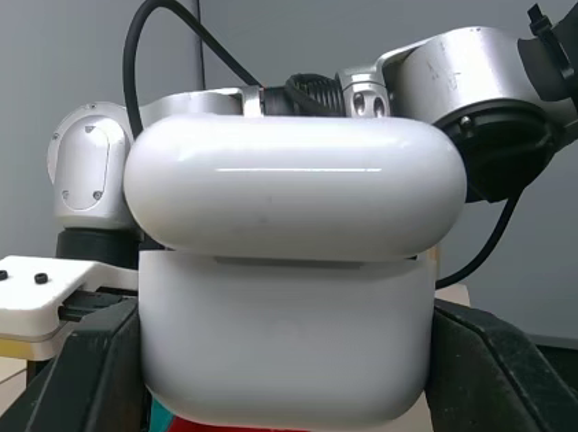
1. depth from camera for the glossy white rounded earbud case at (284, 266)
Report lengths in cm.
8.7 centimetres
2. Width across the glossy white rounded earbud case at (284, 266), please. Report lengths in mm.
48 millimetres
